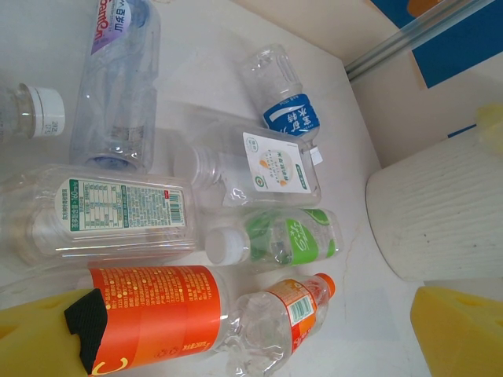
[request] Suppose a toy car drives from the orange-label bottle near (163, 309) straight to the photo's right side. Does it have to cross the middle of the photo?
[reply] Yes
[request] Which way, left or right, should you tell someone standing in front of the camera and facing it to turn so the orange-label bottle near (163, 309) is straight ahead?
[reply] Right
